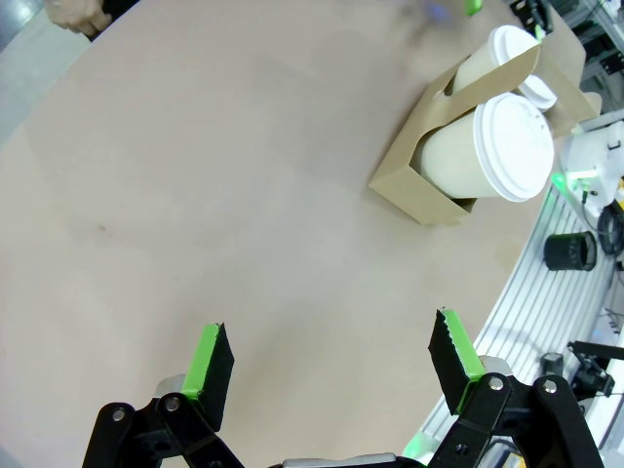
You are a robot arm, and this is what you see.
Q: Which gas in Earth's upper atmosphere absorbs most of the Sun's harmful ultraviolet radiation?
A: Ozone absorbs most of the Sun's harmful ultraviolet radiation.
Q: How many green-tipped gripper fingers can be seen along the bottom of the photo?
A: Two
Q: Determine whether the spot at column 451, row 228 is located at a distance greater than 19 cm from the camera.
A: Yes
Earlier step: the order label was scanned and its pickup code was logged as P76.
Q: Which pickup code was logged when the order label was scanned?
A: P76
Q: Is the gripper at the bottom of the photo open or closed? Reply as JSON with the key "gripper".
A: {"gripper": "open"}
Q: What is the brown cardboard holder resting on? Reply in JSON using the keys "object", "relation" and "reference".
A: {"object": "brown cardboard holder", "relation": "on", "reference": "table"}
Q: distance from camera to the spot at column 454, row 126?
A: Approximately 27.3 cm.
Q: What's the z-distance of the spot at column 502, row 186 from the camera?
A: Depth: 23.9 cm.
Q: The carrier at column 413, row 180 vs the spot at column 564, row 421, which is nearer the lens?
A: Looks like the spot at column 564, row 421.
